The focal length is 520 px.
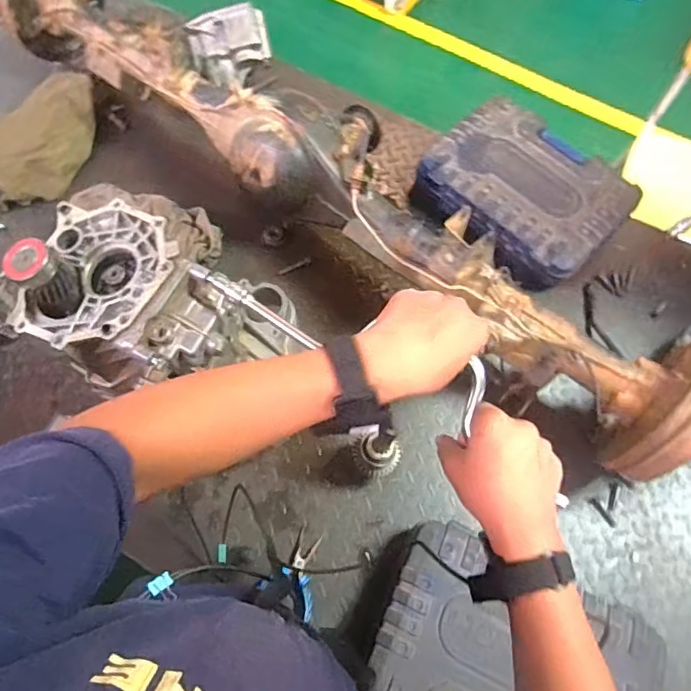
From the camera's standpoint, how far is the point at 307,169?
90.1 cm

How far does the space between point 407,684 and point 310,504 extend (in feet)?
0.921

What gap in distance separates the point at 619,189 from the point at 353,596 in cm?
85.6

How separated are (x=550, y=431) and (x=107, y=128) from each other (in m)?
1.062

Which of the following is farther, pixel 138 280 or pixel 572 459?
pixel 572 459

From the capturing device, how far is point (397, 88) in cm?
223.6

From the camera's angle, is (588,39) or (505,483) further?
(588,39)

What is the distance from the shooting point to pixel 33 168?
99.6cm

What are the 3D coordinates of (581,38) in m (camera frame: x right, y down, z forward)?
(0.897, -1.178, 2.169)

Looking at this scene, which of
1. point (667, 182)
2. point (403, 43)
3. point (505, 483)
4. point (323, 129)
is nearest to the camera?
point (505, 483)

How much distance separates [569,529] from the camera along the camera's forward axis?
0.880 metres

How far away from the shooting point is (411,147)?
1153mm

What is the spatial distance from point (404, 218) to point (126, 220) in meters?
0.457

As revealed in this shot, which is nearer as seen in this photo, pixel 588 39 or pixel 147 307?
pixel 147 307

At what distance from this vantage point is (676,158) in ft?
4.734

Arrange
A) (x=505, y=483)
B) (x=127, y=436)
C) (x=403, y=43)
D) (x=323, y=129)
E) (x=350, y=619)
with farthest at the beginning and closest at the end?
(x=403, y=43) > (x=323, y=129) > (x=350, y=619) > (x=505, y=483) > (x=127, y=436)

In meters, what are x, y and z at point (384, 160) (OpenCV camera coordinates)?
(0.076, -0.381, 1.115)

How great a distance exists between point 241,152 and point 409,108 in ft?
5.222

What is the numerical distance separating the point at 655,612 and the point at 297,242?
849mm

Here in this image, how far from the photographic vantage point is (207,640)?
1.182 ft

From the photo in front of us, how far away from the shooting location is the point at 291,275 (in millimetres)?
1017

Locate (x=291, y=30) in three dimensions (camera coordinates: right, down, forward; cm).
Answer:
(-22.6, -126.7, 216.2)

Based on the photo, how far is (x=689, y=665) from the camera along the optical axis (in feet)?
2.588
